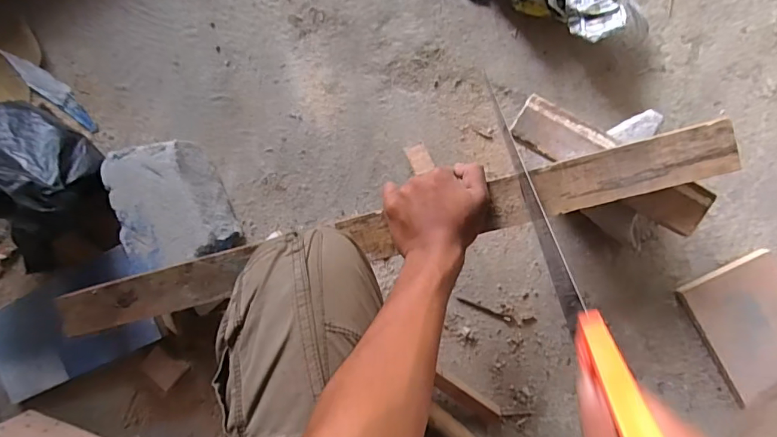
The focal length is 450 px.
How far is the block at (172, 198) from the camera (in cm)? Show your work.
Opposite edges: (152, 143), (187, 261)
Physical span ≈ 16.3 cm
Apparent span = sqrt((187 - 152)^2 + (261 - 143)^2) = 123 px
Distance = focal length * physical span / apparent span = 450 * 16.3 / 123 = 59.6 cm
